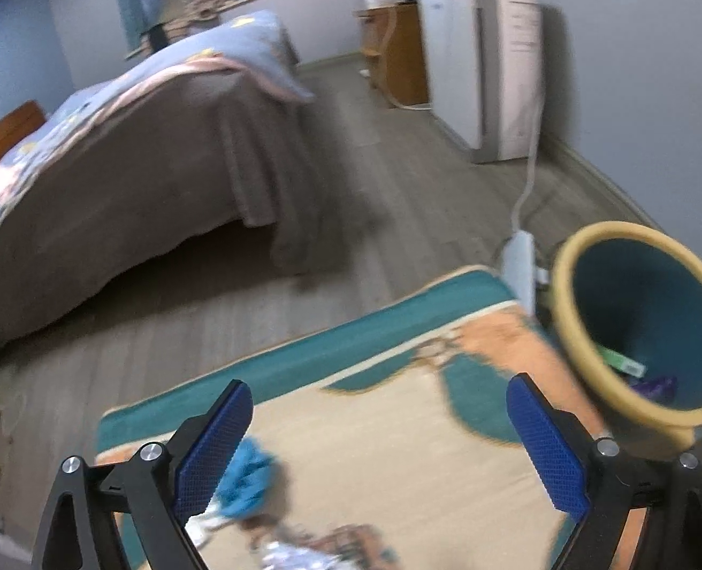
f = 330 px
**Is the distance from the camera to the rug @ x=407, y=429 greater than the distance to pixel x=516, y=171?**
no

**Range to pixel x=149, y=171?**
56.4 cm

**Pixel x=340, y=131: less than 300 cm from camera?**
yes

